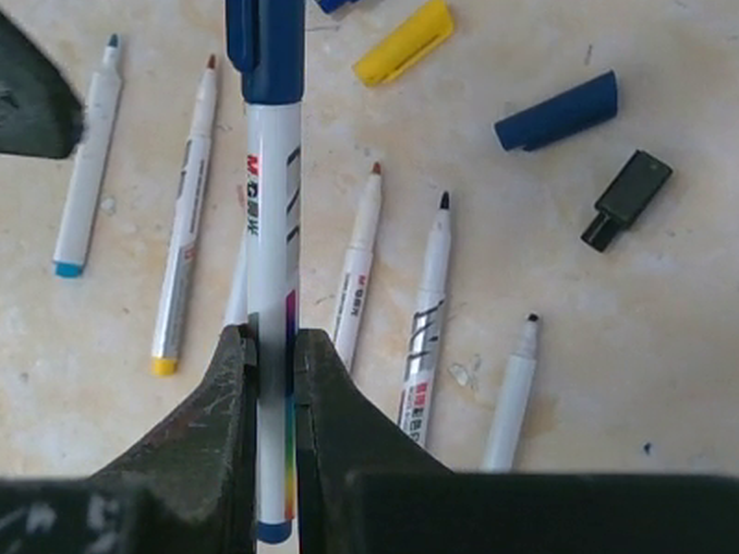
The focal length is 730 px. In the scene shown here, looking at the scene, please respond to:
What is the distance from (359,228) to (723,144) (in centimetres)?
12.3

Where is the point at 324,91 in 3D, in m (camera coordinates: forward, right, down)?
(0.285, -0.018, -0.074)

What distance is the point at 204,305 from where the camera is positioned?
29.6 centimetres

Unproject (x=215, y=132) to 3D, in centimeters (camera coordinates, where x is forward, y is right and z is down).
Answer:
(30.0, -6.5, -6.1)

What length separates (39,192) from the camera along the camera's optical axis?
0.33 meters

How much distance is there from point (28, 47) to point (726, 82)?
0.22m

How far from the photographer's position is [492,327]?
0.849 ft

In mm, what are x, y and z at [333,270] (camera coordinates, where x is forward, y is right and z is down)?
(279, -14, -3)

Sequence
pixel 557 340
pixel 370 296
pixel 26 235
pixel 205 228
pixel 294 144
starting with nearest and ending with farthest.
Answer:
1. pixel 294 144
2. pixel 557 340
3. pixel 370 296
4. pixel 205 228
5. pixel 26 235

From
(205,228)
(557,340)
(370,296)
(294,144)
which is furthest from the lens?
(205,228)

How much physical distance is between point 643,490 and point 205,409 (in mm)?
73

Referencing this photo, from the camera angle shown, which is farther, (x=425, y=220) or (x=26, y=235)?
(x=26, y=235)

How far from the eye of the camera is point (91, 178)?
0.31 m

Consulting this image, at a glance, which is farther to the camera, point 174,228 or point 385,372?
point 174,228

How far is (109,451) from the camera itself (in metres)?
0.31

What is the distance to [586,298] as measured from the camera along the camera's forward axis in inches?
9.83

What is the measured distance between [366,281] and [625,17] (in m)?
0.13

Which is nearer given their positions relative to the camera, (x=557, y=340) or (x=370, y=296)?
(x=557, y=340)

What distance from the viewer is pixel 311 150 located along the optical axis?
28.5 centimetres

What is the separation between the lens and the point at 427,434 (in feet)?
0.87

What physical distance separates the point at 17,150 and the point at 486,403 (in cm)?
19.1

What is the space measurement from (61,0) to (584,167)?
0.26 meters

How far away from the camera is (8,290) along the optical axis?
13.06 inches
